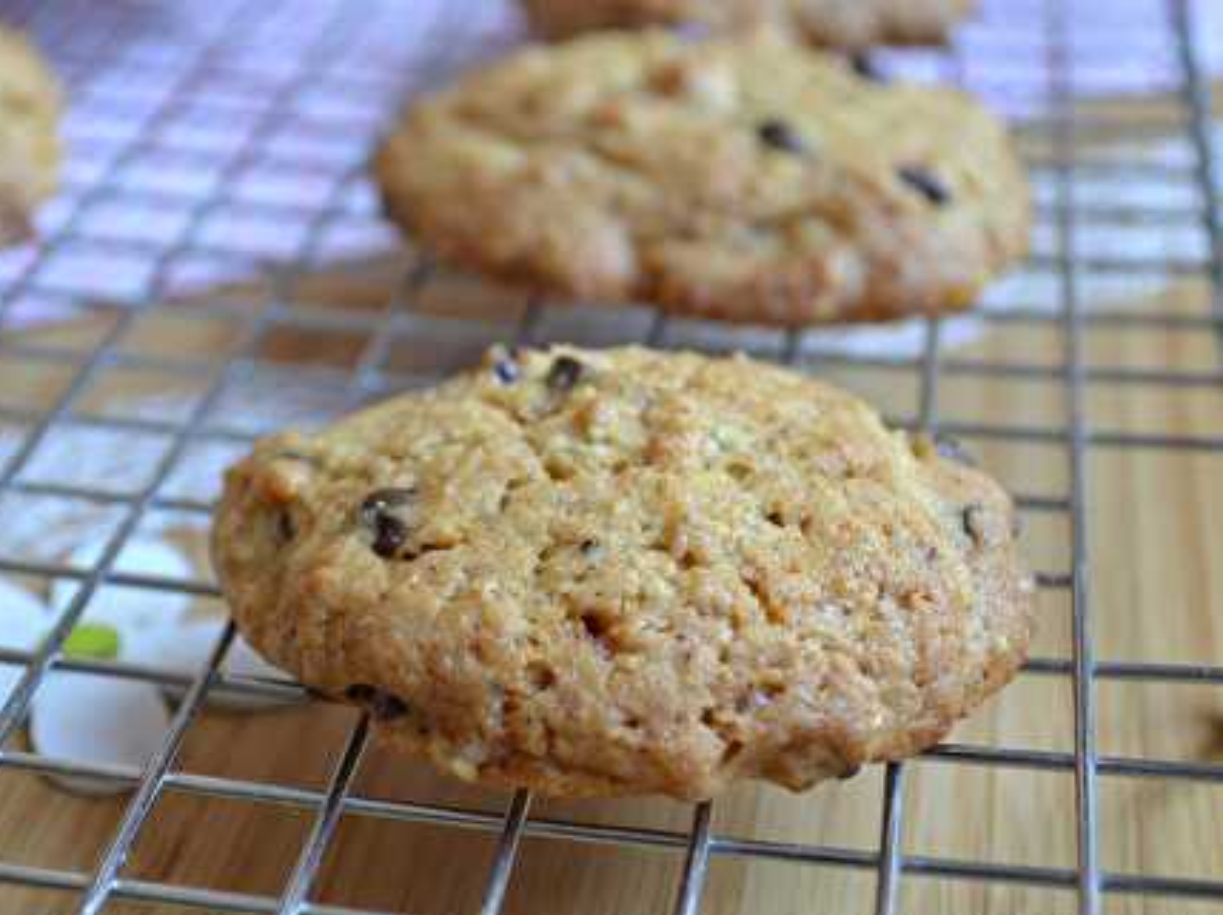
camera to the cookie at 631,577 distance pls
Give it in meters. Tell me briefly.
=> About 0.232m.
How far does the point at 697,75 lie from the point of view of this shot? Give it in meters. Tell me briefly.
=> Looks like 0.320m.
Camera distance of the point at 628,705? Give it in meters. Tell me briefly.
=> Roughly 0.223m.
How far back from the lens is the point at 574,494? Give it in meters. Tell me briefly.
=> Maybe 0.242m.
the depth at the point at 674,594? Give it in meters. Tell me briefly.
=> It's roughly 0.231m from the lens.
